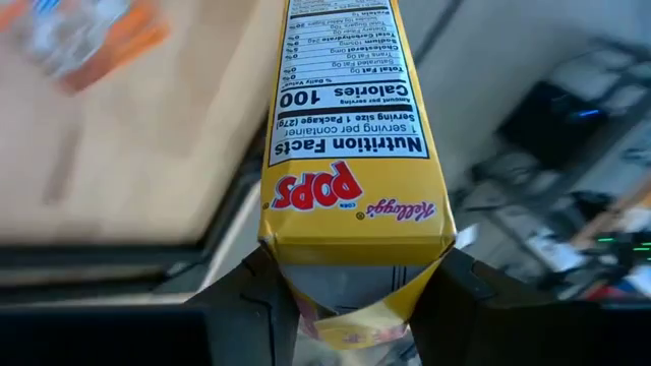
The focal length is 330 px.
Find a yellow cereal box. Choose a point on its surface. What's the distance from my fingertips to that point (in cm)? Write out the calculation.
Where the fingertips would meet: at (356, 236), depth ~ 10.9 cm
Yellow cereal box: at (356, 207), depth ~ 6.9 cm
Ahead = object depth - fingertip depth = 6.9 - 10.9 = -4.0 cm
Right of the fingertips ~ -0.4 cm
Down from the fingertips ~ -1.3 cm
Straight-line distance = sqrt(ahead**2 + right**2 + down**2) = sqrt((-4.0)**2 + (-0.4)**2 + (-1.3)**2) = 4.2 cm
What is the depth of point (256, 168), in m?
0.330
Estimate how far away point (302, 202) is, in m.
0.070
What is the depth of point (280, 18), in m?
0.276
